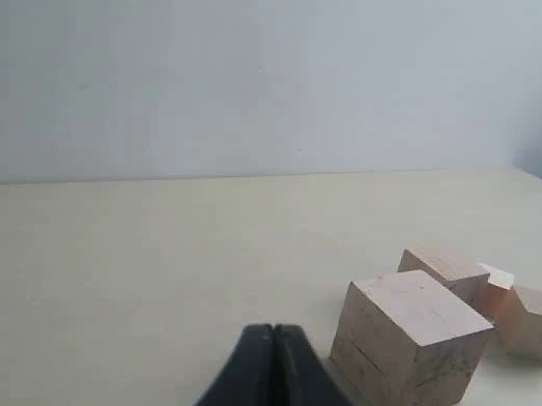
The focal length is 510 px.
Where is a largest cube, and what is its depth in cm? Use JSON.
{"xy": [409, 342], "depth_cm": 35.0}
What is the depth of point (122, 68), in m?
0.647
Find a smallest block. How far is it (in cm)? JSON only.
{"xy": [489, 300], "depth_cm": 52.9}
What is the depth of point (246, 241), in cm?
60.8
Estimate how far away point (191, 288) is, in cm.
50.3
